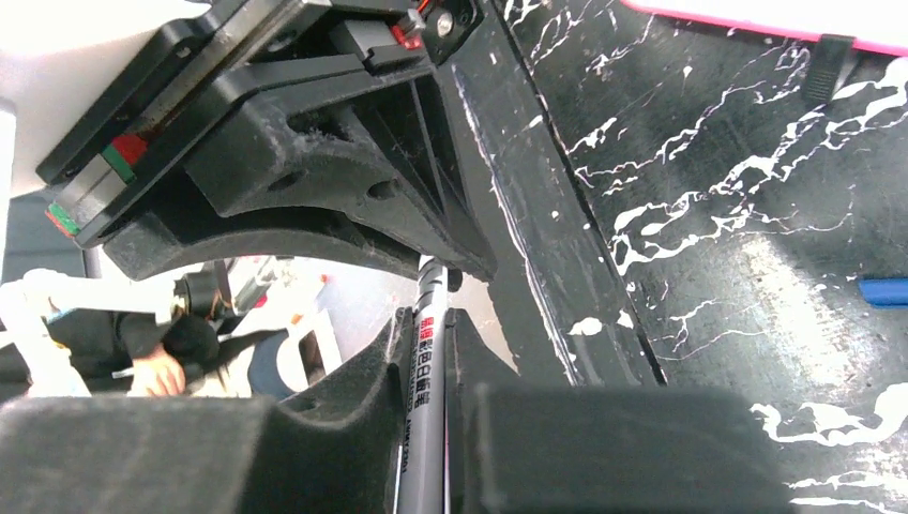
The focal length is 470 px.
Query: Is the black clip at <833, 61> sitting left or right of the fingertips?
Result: right
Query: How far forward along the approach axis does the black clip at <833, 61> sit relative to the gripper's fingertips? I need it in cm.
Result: 11.5
